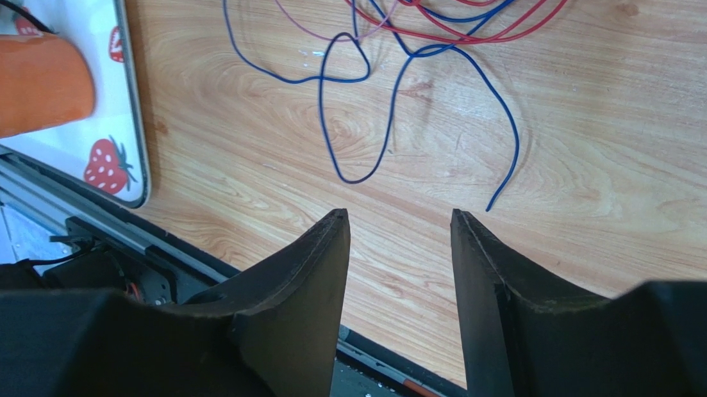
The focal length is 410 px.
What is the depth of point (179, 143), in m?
0.369
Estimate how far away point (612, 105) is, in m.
0.197
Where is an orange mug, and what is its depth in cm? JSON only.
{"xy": [44, 86], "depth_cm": 36.2}
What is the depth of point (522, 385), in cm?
6.5
